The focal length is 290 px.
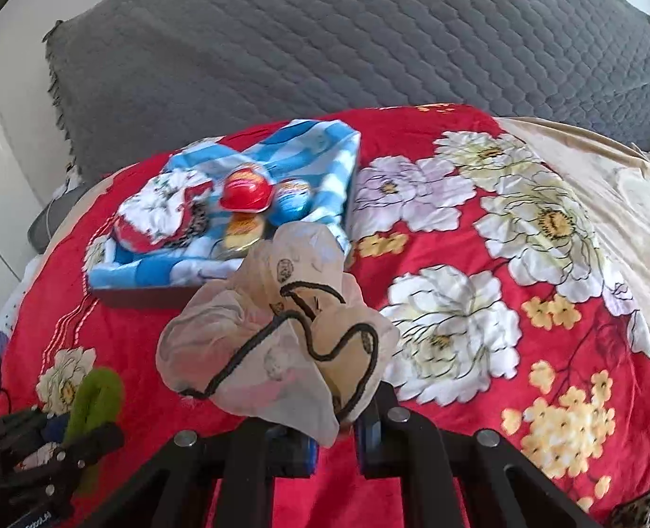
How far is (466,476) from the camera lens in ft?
0.184

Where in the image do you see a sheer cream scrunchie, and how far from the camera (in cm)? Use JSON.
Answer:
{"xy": [270, 346], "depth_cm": 7.6}

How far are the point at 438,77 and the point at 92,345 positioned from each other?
758 millimetres

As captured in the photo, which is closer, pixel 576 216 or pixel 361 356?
pixel 361 356

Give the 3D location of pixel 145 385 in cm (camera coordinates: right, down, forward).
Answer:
(-15.7, 10.1, 20.1)

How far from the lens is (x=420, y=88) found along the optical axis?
0.523m

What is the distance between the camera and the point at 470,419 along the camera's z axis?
0.443 ft

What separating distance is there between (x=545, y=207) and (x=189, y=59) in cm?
71.9

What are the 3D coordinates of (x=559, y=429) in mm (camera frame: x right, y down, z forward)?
(144, 99, 112)

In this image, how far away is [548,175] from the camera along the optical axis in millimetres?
249

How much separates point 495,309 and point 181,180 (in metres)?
0.346

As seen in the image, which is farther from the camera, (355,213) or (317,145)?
(317,145)

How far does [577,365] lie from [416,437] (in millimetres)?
166

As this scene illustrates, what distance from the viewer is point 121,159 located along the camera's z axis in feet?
2.058

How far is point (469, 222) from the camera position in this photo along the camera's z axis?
0.243 m

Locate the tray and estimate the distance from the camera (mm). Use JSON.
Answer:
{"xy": [142, 296], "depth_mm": 245}

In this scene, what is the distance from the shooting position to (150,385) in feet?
0.655

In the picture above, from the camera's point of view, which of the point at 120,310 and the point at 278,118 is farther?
the point at 278,118

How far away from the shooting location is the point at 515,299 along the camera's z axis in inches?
7.07
